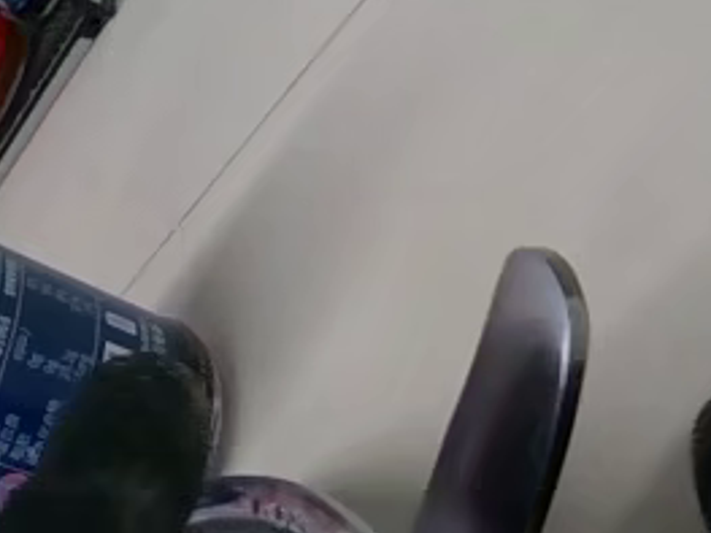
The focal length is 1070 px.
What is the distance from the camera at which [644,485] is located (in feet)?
0.392

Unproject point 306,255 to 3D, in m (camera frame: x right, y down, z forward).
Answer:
(-0.009, -0.002, 0.209)

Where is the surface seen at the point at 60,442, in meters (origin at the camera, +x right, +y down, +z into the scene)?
(-0.026, 0.016, 0.094)

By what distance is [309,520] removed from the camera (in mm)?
134

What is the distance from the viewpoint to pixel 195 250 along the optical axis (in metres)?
0.253

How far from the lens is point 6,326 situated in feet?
0.611

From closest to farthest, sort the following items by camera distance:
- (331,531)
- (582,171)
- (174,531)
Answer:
(174,531) < (331,531) < (582,171)

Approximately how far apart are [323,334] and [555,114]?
0.185 ft

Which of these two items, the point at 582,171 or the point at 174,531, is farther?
the point at 582,171

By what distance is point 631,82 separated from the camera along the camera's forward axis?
0.155 m

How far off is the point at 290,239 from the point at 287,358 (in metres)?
0.030

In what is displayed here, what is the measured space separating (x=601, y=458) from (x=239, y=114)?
165 mm

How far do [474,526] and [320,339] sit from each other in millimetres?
109

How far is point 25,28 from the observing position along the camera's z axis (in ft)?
1.609

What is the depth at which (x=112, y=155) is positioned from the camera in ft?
1.115

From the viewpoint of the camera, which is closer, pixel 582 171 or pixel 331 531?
pixel 331 531

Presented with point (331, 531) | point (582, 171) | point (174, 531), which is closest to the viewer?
point (174, 531)

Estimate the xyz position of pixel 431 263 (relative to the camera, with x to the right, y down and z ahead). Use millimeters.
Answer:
(12, 0, 174)

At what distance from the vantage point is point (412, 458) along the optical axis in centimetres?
15.6

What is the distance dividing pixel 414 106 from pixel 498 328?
11.9 cm

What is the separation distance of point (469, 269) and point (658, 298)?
0.039 metres

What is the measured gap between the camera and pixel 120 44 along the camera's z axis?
0.384 meters

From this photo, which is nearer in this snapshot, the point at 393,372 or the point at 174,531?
the point at 174,531
